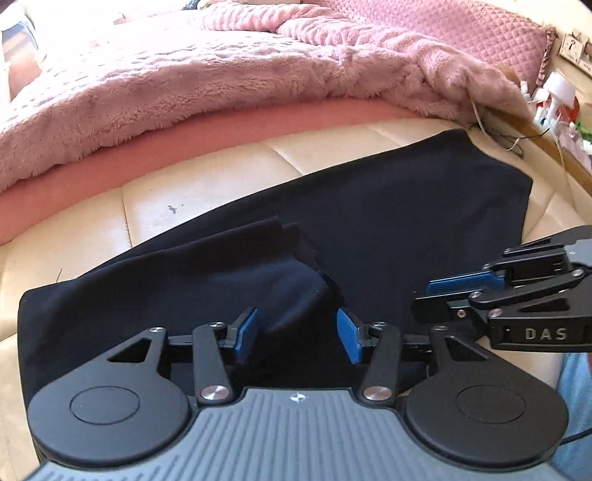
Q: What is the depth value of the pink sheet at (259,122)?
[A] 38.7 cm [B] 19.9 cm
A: A
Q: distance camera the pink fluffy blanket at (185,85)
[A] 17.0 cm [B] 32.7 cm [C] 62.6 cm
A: B
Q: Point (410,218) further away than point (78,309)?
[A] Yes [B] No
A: A
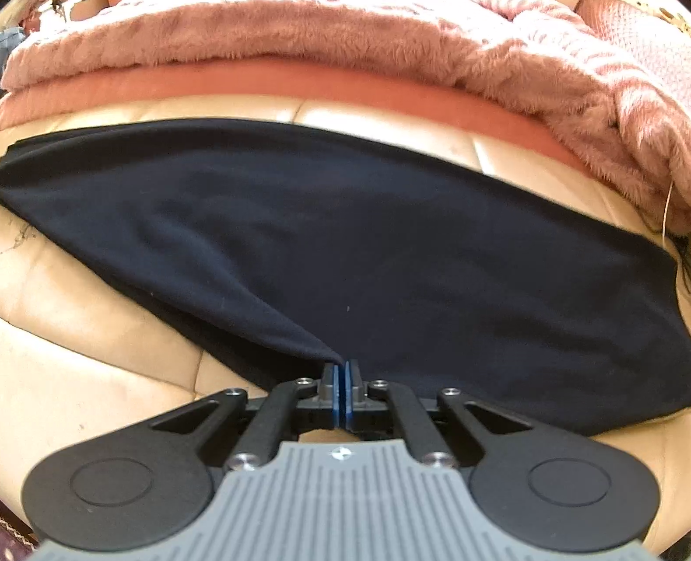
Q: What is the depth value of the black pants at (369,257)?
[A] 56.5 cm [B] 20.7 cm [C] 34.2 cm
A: B
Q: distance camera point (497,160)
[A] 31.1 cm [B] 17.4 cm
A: A
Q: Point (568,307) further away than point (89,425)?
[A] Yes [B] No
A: A
